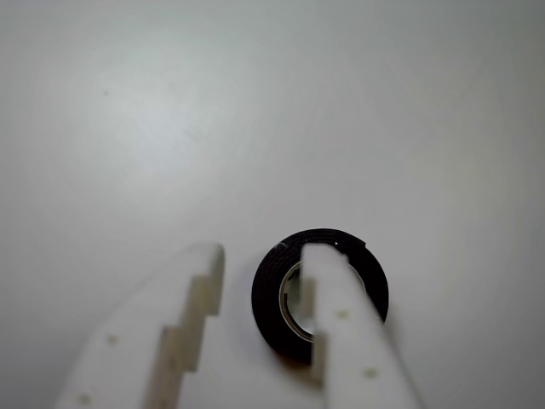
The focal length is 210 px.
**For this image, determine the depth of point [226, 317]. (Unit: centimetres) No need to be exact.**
21 cm, roughly.

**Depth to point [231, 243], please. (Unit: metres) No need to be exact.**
Approximately 0.22 m.

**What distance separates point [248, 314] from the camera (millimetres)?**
Maybe 208 mm.

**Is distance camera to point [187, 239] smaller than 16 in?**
Yes.

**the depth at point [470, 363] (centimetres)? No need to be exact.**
That's 21 cm.

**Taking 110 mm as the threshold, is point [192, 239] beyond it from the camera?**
Yes.

